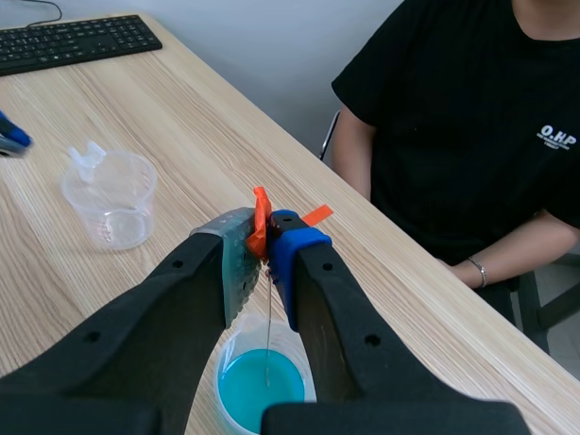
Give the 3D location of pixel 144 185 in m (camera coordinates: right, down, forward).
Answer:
(-0.178, -0.039, 0.455)

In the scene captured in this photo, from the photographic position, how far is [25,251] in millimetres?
422

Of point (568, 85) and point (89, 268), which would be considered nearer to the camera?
point (89, 268)

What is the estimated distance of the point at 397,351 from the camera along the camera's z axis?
63mm

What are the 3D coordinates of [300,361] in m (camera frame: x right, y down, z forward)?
(0.011, 0.140, 0.358)

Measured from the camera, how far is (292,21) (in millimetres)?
822

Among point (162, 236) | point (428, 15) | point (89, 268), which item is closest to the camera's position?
point (89, 268)

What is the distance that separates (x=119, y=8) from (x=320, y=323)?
94.9cm

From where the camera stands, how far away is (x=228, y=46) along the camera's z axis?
0.87m

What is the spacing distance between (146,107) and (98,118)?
76 millimetres

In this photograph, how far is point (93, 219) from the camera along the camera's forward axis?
1.240 ft

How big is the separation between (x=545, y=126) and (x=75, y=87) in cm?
75.2

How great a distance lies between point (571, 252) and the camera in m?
1.44

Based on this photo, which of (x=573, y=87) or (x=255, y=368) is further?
(x=573, y=87)

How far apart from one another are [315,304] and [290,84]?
928mm

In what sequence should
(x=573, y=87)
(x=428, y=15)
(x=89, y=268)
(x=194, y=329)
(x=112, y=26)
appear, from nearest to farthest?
(x=194, y=329)
(x=89, y=268)
(x=573, y=87)
(x=428, y=15)
(x=112, y=26)

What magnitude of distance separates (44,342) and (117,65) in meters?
0.51

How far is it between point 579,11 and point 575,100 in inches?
4.57

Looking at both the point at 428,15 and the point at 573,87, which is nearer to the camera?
the point at 573,87

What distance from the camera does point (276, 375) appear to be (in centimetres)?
36.2

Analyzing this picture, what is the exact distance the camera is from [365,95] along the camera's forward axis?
2.270 ft

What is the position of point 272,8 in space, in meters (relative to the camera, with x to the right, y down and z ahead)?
(-0.038, -0.459, 0.802)

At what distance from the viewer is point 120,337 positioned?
64 mm
